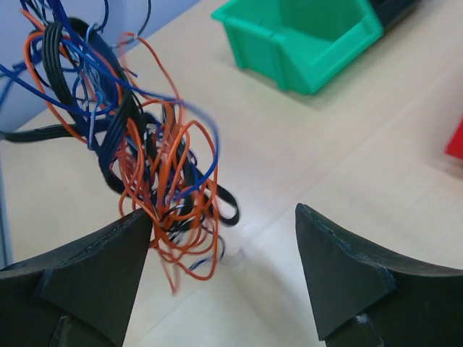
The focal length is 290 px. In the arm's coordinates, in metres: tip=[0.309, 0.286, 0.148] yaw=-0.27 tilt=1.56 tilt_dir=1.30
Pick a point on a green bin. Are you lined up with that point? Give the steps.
Green bin: pixel (323, 32)
Going straight down, the gripper lands at: (269, 287)
Gap right in the image ≈ 0.113 m
Gap up in the image ≈ 0.321 m
Image right, in the arm's axes = (cos(yaw), sin(yaw)) = (cos(-0.27), sin(-0.27)) = (0.964, -0.267)
Image up, in the arm's axes = (-sin(yaw), cos(yaw)) = (0.267, 0.964)
Move = gap right * image right + gap up * image up = 0.113 * (0.964, -0.267) + 0.321 * (0.267, 0.964) = (0.195, 0.279) m
Target = tip + move = (0.309, 0.286) + (0.195, 0.279) = (0.504, 0.565) m
Length of the move = sqrt(0.195^2 + 0.279^2) = 0.340 m
Lined up (within 0.02 m)? 0.340 >= 0.02, so no
